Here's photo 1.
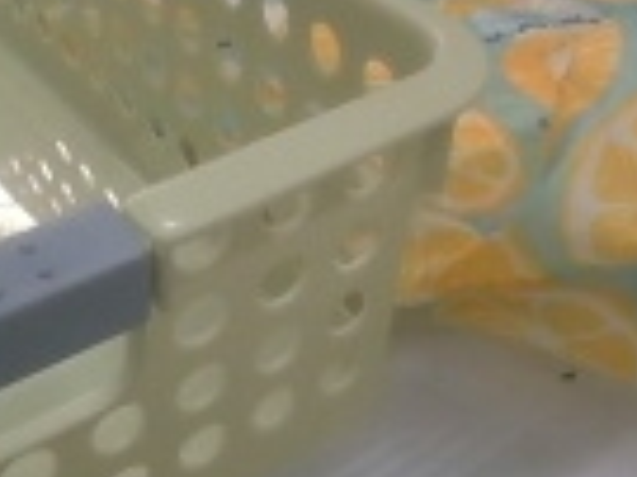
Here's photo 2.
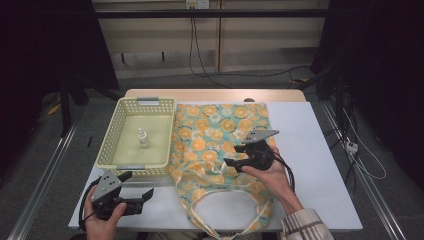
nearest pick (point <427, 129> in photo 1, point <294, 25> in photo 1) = point <427, 129> in photo 1
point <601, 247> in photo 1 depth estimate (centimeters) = 20
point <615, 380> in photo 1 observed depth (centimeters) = 22
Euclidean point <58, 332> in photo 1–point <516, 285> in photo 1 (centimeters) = 13
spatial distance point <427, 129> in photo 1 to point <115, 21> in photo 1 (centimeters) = 13
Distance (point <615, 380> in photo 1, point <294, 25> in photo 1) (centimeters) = 10
